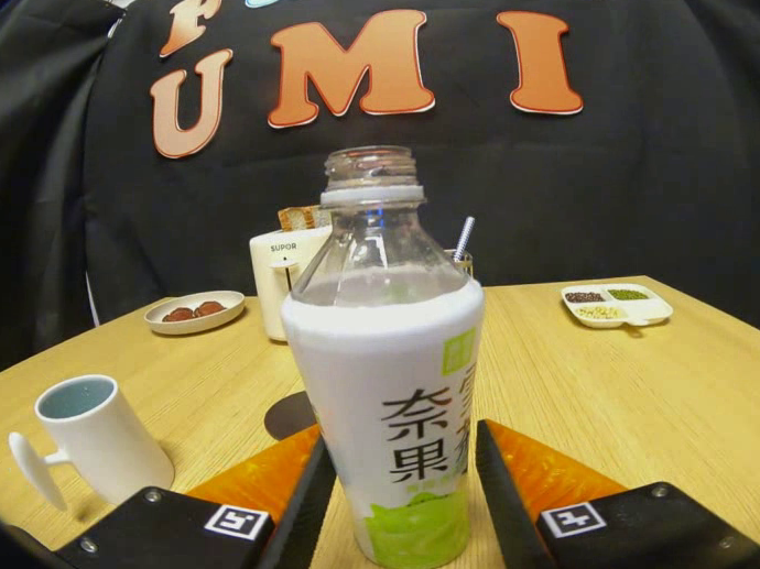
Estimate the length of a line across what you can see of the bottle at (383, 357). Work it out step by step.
Real span ≈ 5.2 cm
Edges: (292, 351), (476, 364)
Apparent span = √((476 - 292)² + (364 - 351)²) = 184 px
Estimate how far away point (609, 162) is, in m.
0.605
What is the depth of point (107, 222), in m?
0.784
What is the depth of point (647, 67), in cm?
53.7
